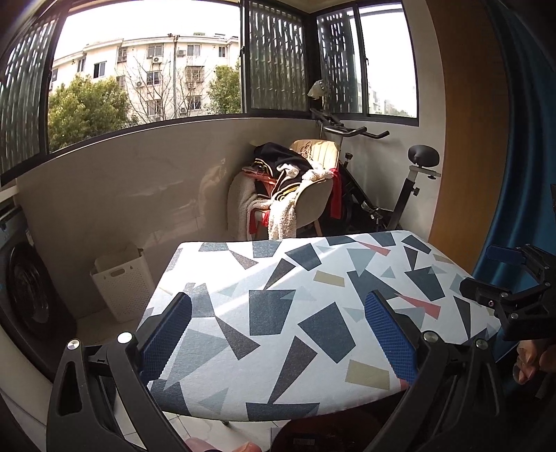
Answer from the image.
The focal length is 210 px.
* **the spot at pixel (x=219, y=51) depth:** 113 cm
* **the spot at pixel (x=148, y=212) behind the spot at pixel (x=422, y=153) (depth):** 15 cm
* **measured depth of the spot at pixel (x=221, y=222):** 144 cm
* **the spot at pixel (x=245, y=191) camera depth:** 128 cm
